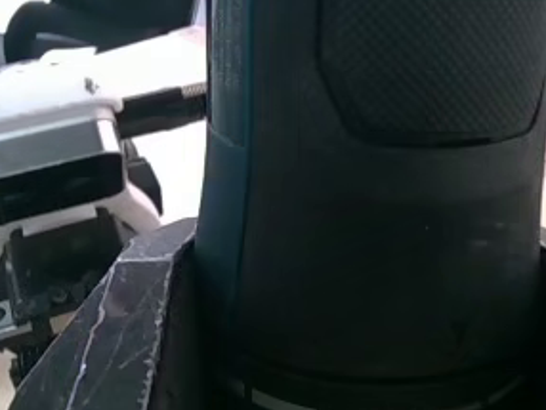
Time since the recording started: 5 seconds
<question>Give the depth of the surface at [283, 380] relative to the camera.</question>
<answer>0.077 meters.</answer>
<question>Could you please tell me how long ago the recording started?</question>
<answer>5 seconds ago</answer>
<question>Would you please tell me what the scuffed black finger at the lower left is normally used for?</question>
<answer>It is normally used for gripping and holding objects.</answer>
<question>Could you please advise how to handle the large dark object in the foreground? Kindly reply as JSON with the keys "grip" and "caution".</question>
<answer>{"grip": "Hold it firmly by its sides with even pressure", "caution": "Move it slowly and avoid knocking it against the nearby equipment"}</answer>
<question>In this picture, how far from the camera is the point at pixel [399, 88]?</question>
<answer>0.064 meters.</answer>
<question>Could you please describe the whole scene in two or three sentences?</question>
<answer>A large dark object with a smooth body and a textured panel near its top fills much of the view, very close to the camera. A scuffed black gripper finger is at the lower left, beside the object. Behind it on the left is some white and black mechanical equipment against a bright background.</answer>
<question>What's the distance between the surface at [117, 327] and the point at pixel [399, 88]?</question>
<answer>0.034 meters.</answer>
